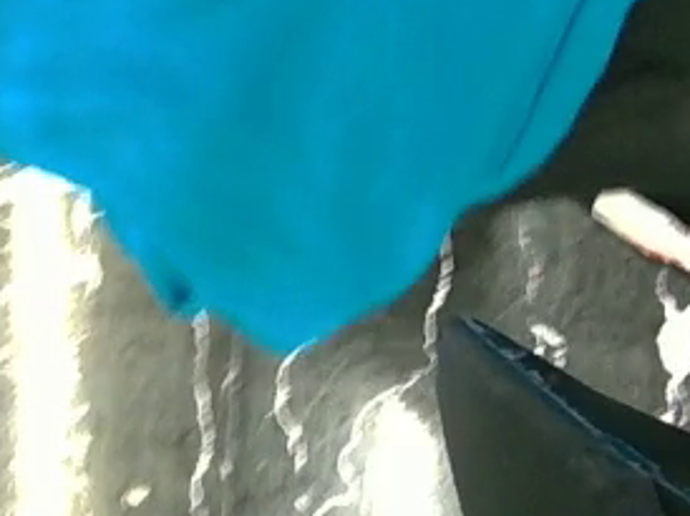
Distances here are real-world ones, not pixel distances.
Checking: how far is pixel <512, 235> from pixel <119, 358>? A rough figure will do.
12 cm

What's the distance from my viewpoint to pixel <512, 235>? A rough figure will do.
29 cm

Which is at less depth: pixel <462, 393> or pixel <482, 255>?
pixel <462, 393>

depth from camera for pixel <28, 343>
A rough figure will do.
30 cm

